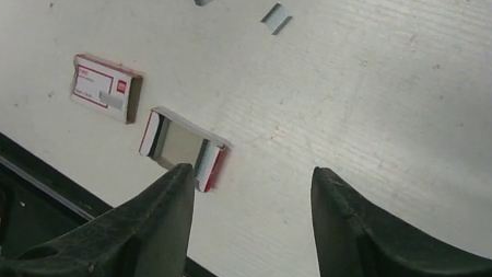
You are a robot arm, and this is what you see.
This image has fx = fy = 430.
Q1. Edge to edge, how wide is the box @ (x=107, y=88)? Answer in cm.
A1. 4.0cm

